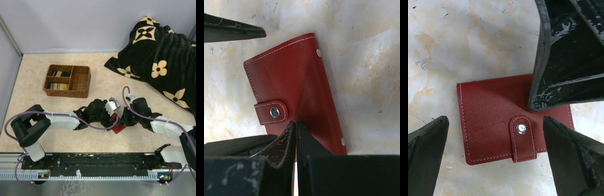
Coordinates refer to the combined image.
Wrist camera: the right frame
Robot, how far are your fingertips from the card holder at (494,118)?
1 cm.
